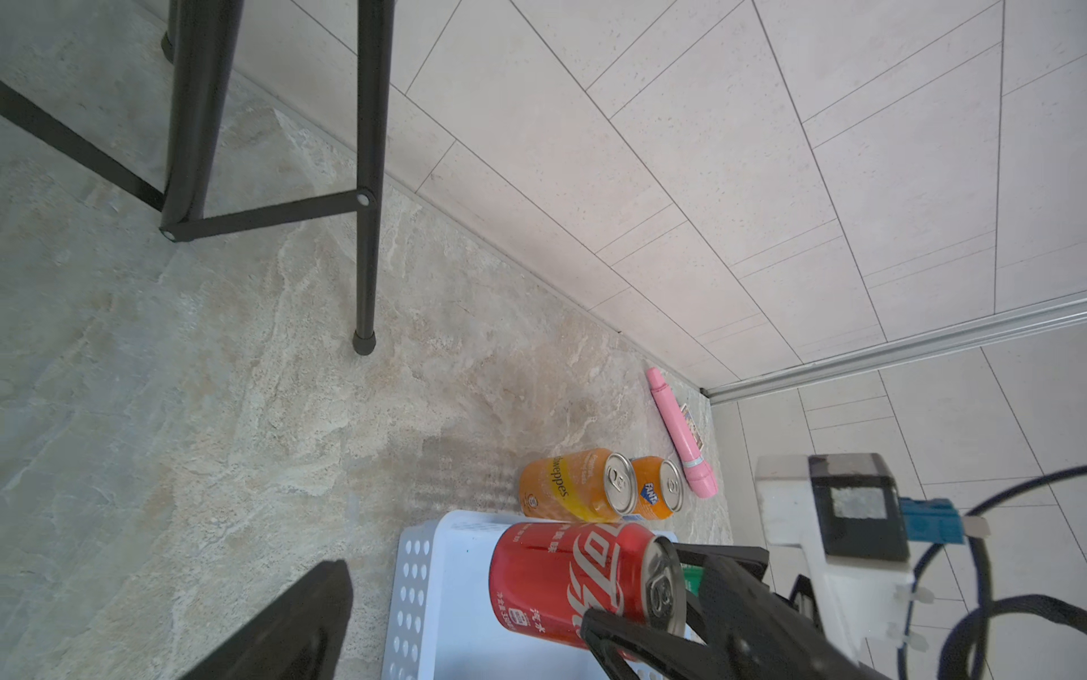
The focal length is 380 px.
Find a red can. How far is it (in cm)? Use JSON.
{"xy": [582, 582], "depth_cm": 22.0}
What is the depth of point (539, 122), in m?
0.376
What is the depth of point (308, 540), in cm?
26.5
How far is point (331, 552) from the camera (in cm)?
27.3
